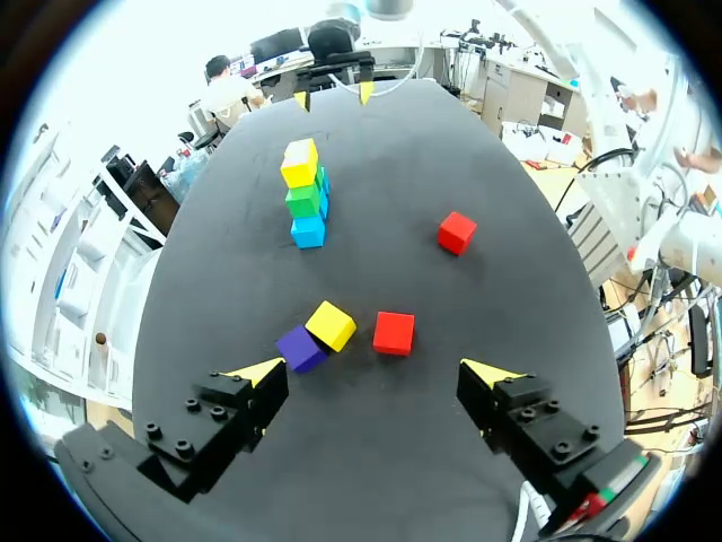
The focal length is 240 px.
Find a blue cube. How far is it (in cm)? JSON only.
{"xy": [307, 230], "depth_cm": 25.1}
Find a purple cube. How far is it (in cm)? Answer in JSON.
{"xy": [297, 344], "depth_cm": 19.0}
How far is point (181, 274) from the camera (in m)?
0.283
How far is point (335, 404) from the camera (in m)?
0.189
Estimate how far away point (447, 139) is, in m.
0.371
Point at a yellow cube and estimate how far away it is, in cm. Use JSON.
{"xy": [332, 326], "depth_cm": 19.5}
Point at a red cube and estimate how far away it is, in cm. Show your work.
Position in the image: (395, 328)
Endpoints: (391, 353), (395, 313)
Span in pixels = √((395 − 391)² + (353 − 313)²) = 40 px
True span ≈ 3.4 cm
Distance = focal length × true span / span in pixels = 240 × 3.4 / 40 = 20.4 cm
